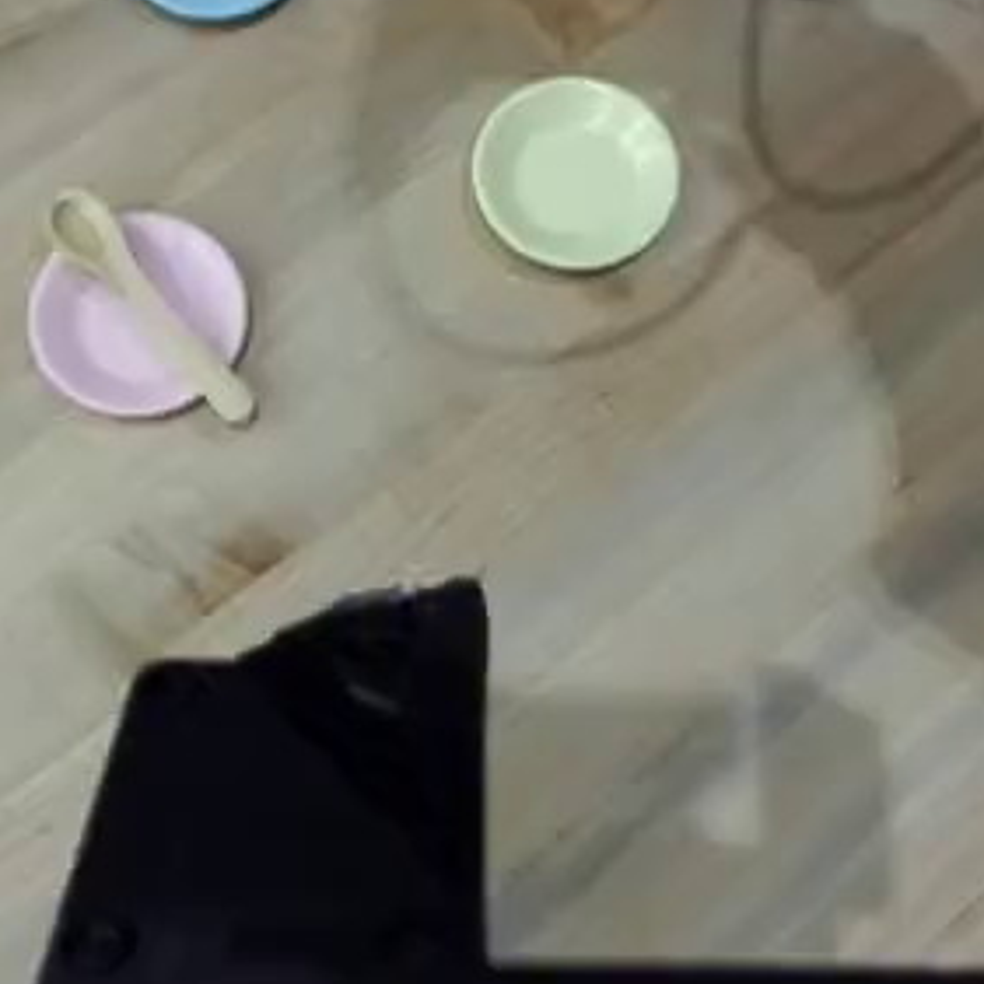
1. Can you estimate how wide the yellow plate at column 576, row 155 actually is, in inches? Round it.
Roughly 3 in.
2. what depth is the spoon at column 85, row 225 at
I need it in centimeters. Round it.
Roughly 47 cm.
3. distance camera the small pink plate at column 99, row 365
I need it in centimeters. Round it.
Roughly 47 cm.
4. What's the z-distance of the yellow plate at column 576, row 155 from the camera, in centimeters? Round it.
Roughly 50 cm.
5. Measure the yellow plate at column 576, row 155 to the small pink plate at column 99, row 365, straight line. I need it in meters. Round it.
Roughly 0.20 m.
